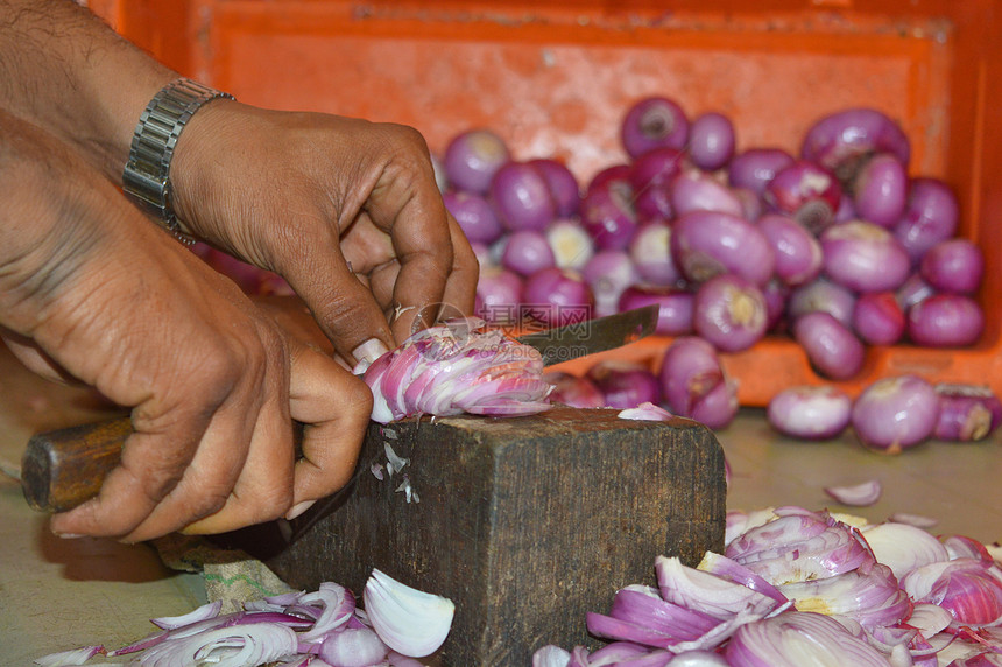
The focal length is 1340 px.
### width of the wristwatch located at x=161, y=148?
about 1.8 centimetres

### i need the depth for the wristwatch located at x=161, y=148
about 56.4 centimetres

